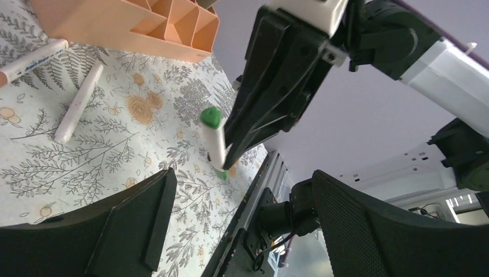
The distance separating the green cap near [211, 113] from the fingertips is 3.9 cm.
For the fingertips to be even with the white marker near [70, 120], the arm must advance 9.6 cm.
The separation between the fingertips and the peach plastic file rack near [164, 28] measures 35.0 cm.
